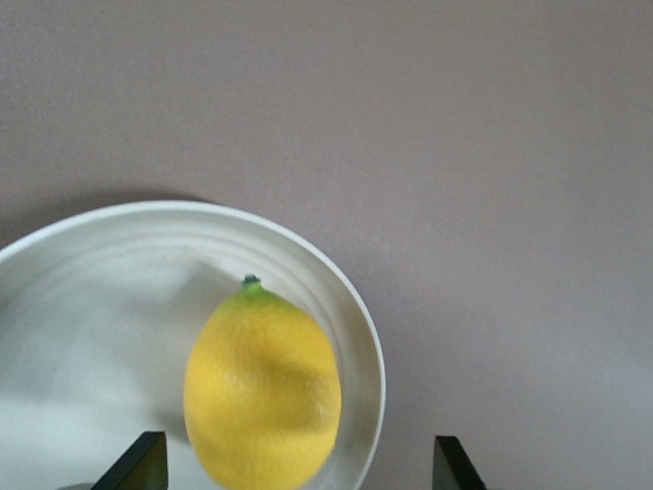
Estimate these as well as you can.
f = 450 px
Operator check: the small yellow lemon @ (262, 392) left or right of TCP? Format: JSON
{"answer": "left"}
